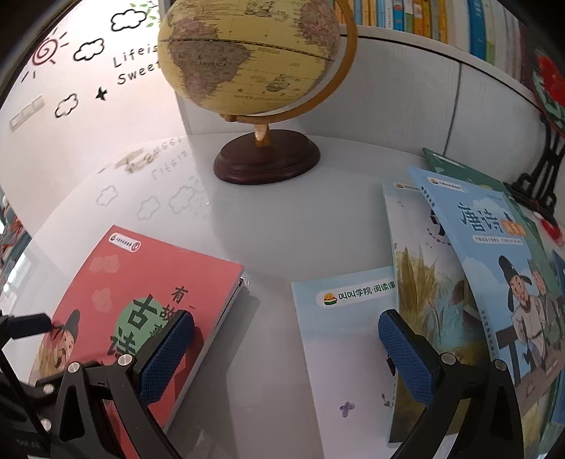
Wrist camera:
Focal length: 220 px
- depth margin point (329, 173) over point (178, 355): 143 millimetres
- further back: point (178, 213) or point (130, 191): point (130, 191)
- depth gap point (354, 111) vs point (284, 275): 109 millimetres
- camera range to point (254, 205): 203 millimetres
